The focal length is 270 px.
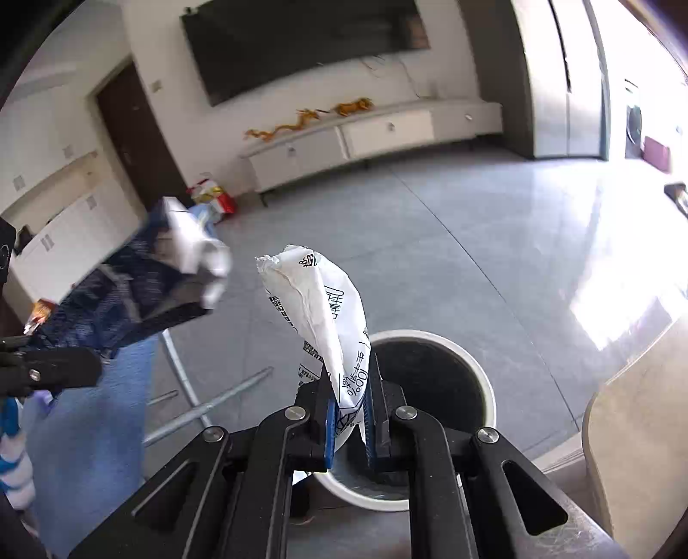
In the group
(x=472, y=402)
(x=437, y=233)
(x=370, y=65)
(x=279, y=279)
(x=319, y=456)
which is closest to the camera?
(x=319, y=456)

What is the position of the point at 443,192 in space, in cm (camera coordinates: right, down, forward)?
(46.0, -49.0, 118.1)

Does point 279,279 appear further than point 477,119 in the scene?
No

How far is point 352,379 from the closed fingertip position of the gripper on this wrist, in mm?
28

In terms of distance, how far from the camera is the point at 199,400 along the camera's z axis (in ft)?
2.211

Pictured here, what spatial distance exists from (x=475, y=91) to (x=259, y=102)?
5.257 feet

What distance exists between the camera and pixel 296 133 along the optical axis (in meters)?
1.395

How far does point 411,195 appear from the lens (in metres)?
1.233

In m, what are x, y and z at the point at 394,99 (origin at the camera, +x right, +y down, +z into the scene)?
(0.311, -1.355, 1.482)

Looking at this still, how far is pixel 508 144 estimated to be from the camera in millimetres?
1435

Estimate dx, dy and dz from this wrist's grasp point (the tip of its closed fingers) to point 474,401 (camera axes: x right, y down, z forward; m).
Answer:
(0.160, 0.104, 0.167)

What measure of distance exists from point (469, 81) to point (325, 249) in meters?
1.777

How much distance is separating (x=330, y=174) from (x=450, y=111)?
932mm

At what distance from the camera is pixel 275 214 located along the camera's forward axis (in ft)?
4.890

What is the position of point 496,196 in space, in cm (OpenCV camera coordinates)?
(69.4, -45.8, 106.2)

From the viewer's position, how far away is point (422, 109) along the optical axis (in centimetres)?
131.7

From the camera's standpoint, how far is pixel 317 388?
0.093 m

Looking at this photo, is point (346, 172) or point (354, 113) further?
point (346, 172)

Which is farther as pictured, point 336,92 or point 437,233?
point 336,92

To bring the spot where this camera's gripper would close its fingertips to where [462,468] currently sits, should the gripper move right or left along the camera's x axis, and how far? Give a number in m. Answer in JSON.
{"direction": "right", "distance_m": 0.033}

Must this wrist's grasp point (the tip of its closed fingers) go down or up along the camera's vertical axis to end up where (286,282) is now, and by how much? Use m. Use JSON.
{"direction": "up", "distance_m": 0.041}

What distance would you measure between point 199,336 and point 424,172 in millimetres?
1445

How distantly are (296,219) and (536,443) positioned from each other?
4.499ft

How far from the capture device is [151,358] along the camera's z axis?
0.648ft

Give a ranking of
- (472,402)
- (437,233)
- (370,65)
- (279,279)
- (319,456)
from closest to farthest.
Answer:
1. (319,456)
2. (279,279)
3. (472,402)
4. (437,233)
5. (370,65)

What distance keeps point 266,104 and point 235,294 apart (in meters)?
1.317

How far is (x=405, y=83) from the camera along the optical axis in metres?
1.402
